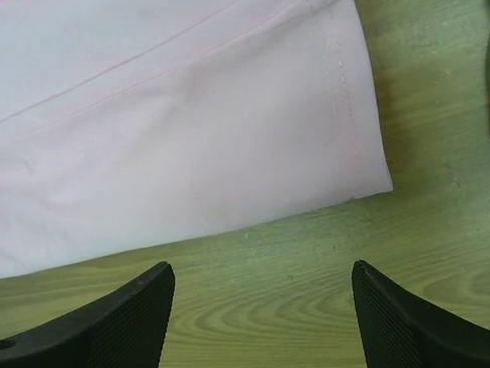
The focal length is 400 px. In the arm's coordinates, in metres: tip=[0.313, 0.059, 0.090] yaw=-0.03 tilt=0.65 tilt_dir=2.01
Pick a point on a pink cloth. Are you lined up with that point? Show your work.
Pink cloth: at (133, 109)
Spot straight below the gripper: (309, 214)
Offset right in the picture ≈ -0.104 m
Offset up in the picture ≈ 0.055 m
Picture right, in the arm's axes = (cos(yaw), sin(yaw)) = (cos(-0.03), sin(-0.03)) = (1.000, -0.030)
Picture up, in the arm's axes = (-sin(yaw), cos(yaw)) = (0.030, 1.000)
Move = offset right × picture right + offset up × picture up = -0.104 × (1.000, -0.030) + 0.055 × (0.030, 1.000) = (-0.102, 0.058) m
Target = tip + move = (0.313, 0.059) + (-0.102, 0.058) = (0.211, 0.117) m
Distance to move = √((-0.102)² + 0.058²) = 0.117 m
Lined up (within 0.02 m)? 0.117 ≥ 0.02, so no
